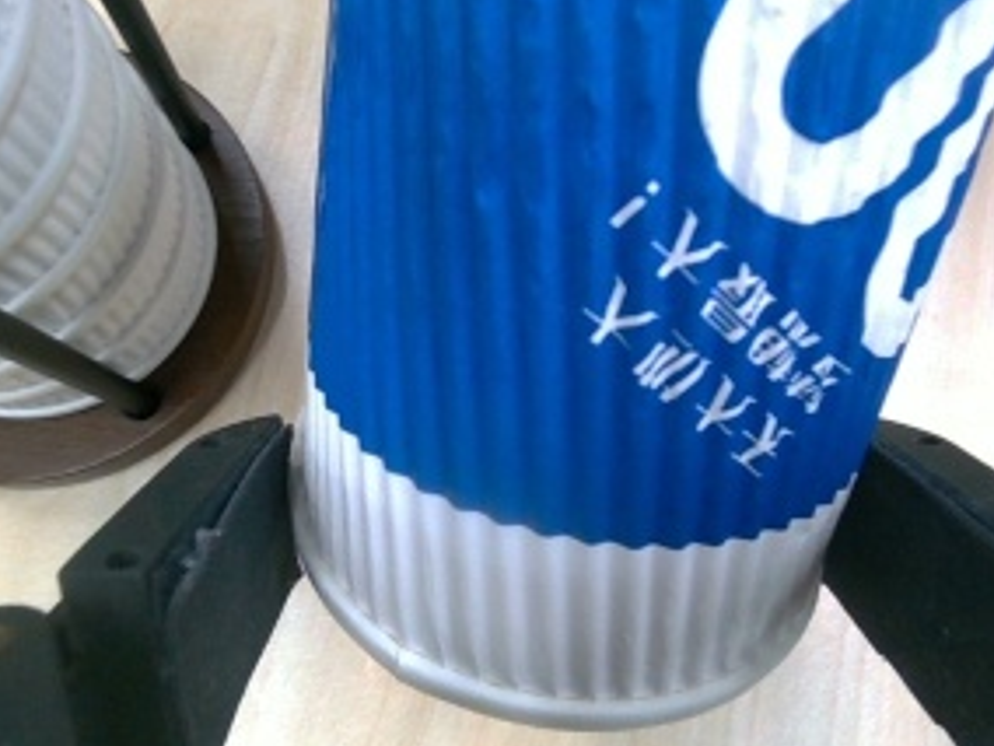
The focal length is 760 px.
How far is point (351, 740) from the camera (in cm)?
16.5
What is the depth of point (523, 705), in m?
0.07
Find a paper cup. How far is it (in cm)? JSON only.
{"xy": [642, 176], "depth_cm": 4.8}
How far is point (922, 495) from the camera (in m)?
0.07
